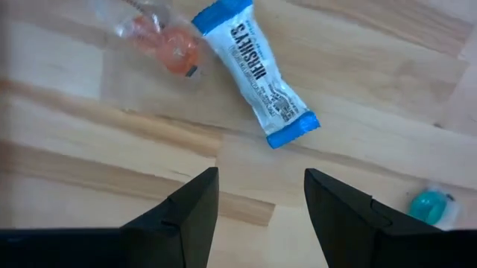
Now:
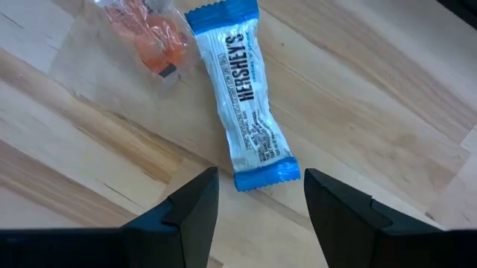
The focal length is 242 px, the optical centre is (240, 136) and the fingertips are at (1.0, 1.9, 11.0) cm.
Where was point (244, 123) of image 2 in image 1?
[264, 96]
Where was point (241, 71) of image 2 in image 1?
[251, 54]
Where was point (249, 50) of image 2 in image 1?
[252, 35]
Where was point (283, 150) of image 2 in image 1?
[301, 108]
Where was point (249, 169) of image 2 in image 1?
[278, 130]
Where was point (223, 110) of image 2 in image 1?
[246, 91]
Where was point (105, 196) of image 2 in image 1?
[171, 178]
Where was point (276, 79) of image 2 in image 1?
[279, 48]
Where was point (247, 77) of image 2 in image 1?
[257, 57]
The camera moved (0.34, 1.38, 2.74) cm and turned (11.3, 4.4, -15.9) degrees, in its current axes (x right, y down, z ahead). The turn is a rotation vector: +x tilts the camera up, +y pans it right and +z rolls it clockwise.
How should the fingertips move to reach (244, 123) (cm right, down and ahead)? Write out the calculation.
Match in image 1: (264, 96)
Lens distortion: small
With the camera's turn undone = (264, 96) rotated by (-11.3, -4.4, 15.9) degrees = (249, 149)
Disparity in y = 149 - 123 = 26 px
Pixels from centre = 149 - 136 = 13 px
Depth = (focal length × move down - pixels from centre × move ahead) / disparity = (242 × 1.38 - 13 × 2.74) / 26 = (333.96 - 35.62) / 26 = 298.34 / 26 = 11.5 cm
Right of the camera = (x - centre x) × depth / focal length = (244 - 240) × 11.5 / 242 = 0.2 cm
Down from the camera = (y - centre y) × depth / focal length = (123 - 136) × 11.5 / 242 = -0.6 cm
From the fingertips = (right, down, depth) - fingertips = (0.2, -0.6, 11.5) - (1.0, 1.9, 11.0) = (-0.8, -2.5, 0.5) cm
Would the fingertips close on that exact spot? no
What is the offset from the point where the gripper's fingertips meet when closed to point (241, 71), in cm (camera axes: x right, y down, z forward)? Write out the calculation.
Match in image 1: (251, 54)
Lens distortion: small
With the camera's turn undone = (251, 54) rotated by (-11.3, -4.4, 15.9) degrees = (247, 107)
Disparity in y = 107 - 71 = 36 px
Pixels from centre = 107 - 136 = -29 px
Depth = (focal length × move down - pixels from centre × move ahead) / disparity = (242 × 1.38 - (-29) × 2.74) / 36 = (333.96 - (-79.46)) / 36 = 413.42 / 36 = 11.5 cm
Right of the camera = (x - centre x) × depth / focal length = (241 - 240) × 11.5 / 242 = 0.0 cm
Down from the camera = (y - centre y) × depth / focal length = (71 - 136) × 11.5 / 242 = -3.1 cm
From the fingertips = (right, down, depth) - fingertips = (0.0, -3.1, 11.5) - (1.0, 1.9, 11.0) = (-1.0, -5.0, 0.5) cm
Would the fingertips close on that exact spot? no
